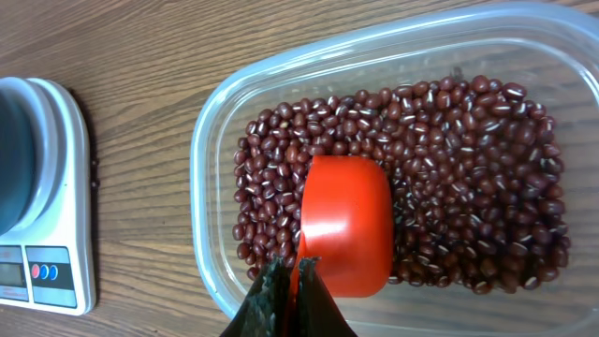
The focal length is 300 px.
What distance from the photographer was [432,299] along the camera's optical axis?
0.532ft

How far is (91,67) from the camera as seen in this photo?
293 millimetres

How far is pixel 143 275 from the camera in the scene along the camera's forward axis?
0.821 feet

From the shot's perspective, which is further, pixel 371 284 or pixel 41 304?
pixel 41 304

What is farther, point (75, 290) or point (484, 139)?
point (75, 290)

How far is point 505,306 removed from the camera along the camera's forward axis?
0.149 meters

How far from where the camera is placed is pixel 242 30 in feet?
0.725

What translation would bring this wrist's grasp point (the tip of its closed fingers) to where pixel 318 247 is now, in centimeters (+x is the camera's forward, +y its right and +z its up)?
(1.9, 0.8, 0.5)

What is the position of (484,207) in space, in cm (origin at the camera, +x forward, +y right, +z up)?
(12.8, 7.9, -1.7)

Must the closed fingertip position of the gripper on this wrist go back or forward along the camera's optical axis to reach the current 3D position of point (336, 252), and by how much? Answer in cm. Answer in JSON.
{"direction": "forward", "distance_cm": 1.9}

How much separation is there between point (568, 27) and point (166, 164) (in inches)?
9.69

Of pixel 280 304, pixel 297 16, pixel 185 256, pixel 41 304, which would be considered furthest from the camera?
pixel 41 304

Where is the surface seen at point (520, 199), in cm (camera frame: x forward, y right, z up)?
(12.0, 8.9, -1.3)

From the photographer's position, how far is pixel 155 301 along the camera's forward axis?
24.3 centimetres

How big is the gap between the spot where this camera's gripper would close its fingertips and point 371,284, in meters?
0.040

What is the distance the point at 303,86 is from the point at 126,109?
205 mm

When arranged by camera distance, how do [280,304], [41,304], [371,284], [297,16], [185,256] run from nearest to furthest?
[280,304] < [371,284] < [297,16] < [185,256] < [41,304]

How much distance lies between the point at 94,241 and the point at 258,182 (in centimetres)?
21.4

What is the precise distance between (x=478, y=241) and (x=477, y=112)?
0.054m

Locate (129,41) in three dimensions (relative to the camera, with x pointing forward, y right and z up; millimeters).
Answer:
(271, -151, 113)

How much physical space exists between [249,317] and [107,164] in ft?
0.893

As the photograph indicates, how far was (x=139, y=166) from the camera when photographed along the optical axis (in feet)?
0.847

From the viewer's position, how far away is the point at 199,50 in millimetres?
237

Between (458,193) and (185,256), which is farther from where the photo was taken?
(185,256)

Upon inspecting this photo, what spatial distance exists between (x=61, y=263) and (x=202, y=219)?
0.216 meters

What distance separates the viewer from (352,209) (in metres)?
0.117

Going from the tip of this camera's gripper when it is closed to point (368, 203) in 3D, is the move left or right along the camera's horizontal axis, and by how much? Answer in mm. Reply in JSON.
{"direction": "right", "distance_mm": 28}
